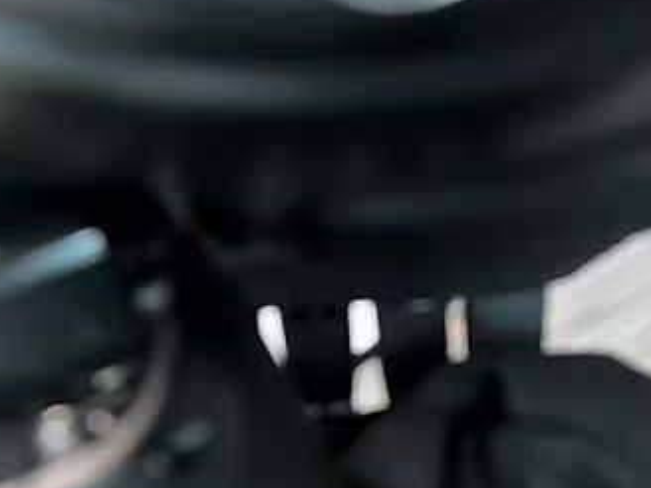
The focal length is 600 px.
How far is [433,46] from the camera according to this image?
0.05 m

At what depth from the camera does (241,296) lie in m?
0.07

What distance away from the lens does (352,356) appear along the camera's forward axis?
13.4cm

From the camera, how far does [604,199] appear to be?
60mm

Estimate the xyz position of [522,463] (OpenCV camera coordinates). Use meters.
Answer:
(0.028, 0.031, 0.079)

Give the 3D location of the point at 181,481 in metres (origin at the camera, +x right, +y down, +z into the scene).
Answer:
(-0.013, 0.021, 0.053)

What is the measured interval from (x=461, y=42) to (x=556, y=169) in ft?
0.06

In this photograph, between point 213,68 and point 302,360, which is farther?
point 302,360

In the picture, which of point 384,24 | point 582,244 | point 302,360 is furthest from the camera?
point 302,360

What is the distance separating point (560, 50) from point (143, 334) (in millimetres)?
44

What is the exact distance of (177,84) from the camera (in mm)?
50

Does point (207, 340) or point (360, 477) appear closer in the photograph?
point (207, 340)

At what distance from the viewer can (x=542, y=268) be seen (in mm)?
72

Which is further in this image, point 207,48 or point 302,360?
point 302,360

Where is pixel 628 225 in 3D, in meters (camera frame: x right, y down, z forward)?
(0.034, -0.002, 0.064)

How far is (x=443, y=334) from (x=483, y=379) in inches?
1.42

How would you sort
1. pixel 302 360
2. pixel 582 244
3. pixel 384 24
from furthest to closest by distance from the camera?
1. pixel 302 360
2. pixel 582 244
3. pixel 384 24

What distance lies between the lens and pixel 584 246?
67mm

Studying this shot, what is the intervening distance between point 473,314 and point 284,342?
53 mm

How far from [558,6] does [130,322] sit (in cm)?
4.5

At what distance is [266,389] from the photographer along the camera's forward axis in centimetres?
6.6

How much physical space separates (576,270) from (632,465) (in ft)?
0.10

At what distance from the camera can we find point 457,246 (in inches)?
2.63
